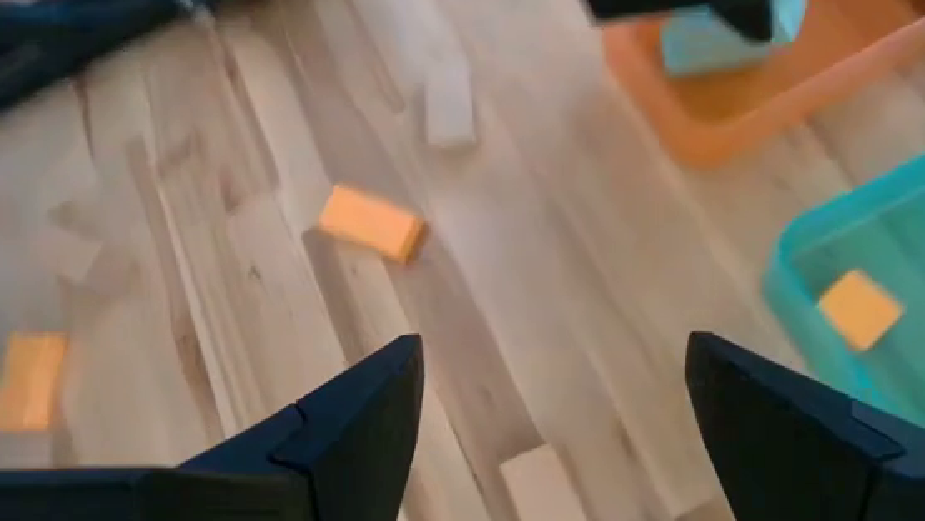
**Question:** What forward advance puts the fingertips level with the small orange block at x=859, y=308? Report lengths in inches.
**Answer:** I'd say 5.7 in.

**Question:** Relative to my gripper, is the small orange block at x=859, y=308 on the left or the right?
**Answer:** That's right.

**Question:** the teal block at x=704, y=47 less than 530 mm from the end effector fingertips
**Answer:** Yes

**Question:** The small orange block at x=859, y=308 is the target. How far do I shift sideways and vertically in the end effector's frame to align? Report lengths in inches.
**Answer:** It's 6.3 in to the right and 2.3 in down in the gripper's frame.

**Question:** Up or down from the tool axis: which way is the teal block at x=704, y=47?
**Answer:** In the gripper frame, pointing straight at the teal block at x=704, y=47 requires the gripper to move up.

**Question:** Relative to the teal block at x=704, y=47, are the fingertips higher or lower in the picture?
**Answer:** In the picture, the fingertips appear lower than the teal block at x=704, y=47.

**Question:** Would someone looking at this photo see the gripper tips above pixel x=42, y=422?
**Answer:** Yes.

